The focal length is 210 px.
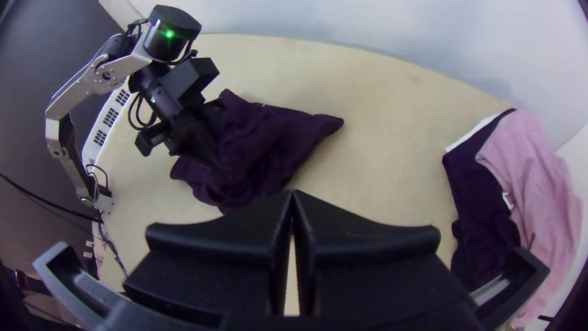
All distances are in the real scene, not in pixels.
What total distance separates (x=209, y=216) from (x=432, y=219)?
1.228 ft

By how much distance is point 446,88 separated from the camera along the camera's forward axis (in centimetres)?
32.0

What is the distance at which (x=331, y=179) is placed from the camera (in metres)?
0.317

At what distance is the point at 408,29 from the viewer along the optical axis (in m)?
0.353

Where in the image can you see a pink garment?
(539, 166)

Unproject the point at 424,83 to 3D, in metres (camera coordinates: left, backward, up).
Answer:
(-0.250, -0.338, 0.110)

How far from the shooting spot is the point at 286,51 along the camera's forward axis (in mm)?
478

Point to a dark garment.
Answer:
(478, 190)

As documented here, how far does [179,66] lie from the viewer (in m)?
0.210

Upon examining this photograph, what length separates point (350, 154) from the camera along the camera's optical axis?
1.069ft

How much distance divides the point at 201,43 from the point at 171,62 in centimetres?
51.8

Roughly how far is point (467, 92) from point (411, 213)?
265 millimetres

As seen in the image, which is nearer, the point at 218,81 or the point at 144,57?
the point at 144,57

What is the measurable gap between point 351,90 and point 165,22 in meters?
0.325

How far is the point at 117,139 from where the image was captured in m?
0.580

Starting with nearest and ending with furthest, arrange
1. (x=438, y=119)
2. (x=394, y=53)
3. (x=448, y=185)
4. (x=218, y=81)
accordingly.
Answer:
(x=448, y=185), (x=438, y=119), (x=394, y=53), (x=218, y=81)

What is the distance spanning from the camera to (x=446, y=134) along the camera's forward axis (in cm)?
28.7

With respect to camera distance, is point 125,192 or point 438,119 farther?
point 125,192

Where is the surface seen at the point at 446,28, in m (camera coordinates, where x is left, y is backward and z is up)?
(-0.303, -0.294, 0.224)
